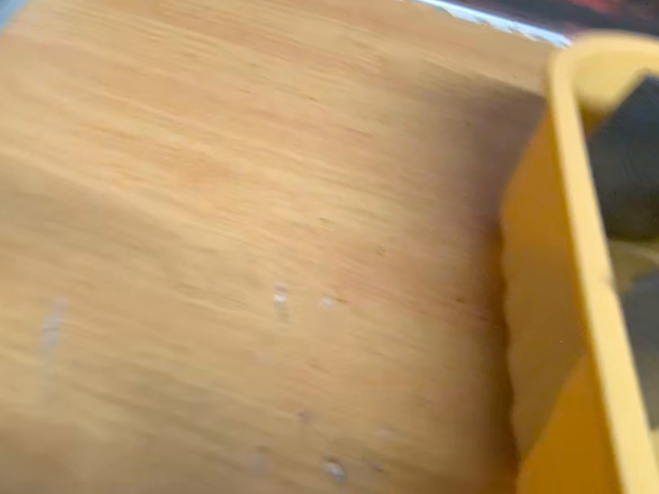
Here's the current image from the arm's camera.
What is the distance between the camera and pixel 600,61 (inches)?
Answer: That's 10.4 in.
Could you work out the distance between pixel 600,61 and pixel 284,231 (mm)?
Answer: Approximately 133 mm.
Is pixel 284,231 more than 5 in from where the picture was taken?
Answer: yes
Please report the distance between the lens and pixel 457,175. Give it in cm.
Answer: It's roughly 30.7 cm from the lens.
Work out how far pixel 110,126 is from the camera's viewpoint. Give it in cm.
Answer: About 25.9 cm.
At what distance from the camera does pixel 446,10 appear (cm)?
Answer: Roughly 45.7 cm from the viewpoint.
